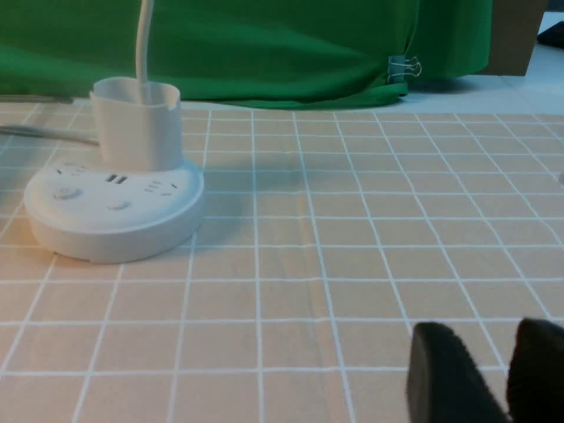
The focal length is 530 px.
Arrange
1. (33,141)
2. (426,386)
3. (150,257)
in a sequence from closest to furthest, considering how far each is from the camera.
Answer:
1. (426,386)
2. (150,257)
3. (33,141)

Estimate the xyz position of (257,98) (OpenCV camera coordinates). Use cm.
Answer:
(-2.9, -13.0, 61.6)

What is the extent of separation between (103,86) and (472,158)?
0.35 metres

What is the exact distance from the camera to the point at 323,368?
0.31m

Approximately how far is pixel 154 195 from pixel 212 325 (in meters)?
0.12

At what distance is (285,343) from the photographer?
1.052ft

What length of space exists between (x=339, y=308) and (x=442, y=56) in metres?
0.41

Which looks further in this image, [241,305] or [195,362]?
[241,305]

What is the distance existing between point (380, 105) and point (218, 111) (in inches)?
7.47

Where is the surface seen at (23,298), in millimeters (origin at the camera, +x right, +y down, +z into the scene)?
(-166, 56, 346)

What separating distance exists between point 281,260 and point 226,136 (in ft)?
0.68

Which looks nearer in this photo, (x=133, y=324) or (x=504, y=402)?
(x=504, y=402)

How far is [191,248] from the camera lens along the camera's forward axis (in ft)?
1.29

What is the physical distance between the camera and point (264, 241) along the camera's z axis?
15.91 inches

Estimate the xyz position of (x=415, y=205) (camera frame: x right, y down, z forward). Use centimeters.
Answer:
(11.4, -0.5, 45.3)

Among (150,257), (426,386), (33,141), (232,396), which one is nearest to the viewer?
(426,386)

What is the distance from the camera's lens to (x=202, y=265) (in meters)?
0.38

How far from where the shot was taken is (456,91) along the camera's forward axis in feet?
2.21

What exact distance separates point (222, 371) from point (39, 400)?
0.317ft

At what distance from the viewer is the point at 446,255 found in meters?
0.40

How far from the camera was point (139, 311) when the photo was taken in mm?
339

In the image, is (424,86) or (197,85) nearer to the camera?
(197,85)

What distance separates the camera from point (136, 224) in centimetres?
37.5
